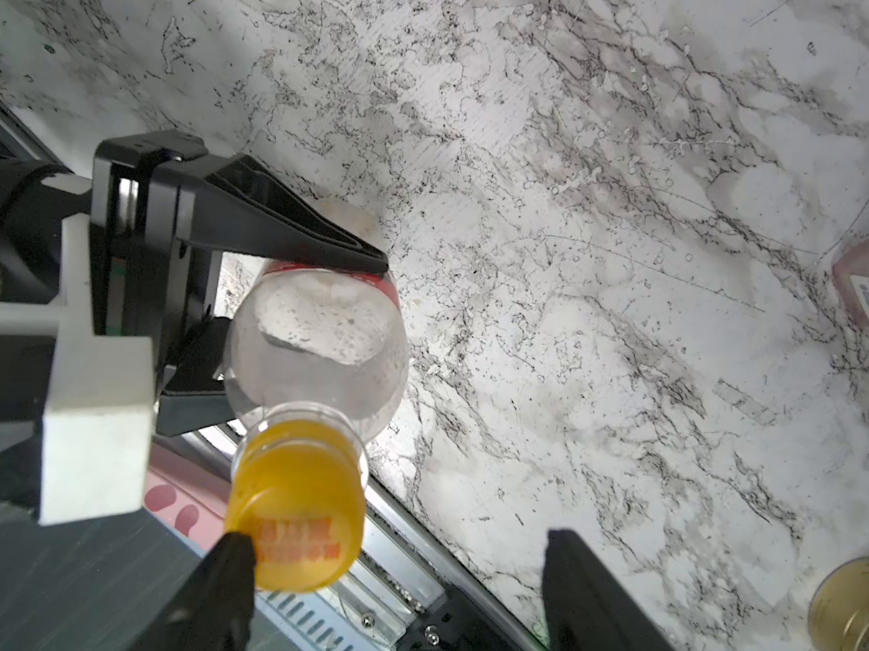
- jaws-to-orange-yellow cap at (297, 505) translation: Left: 0.9 in, then up: 0.3 in, then forward: 0.3 in
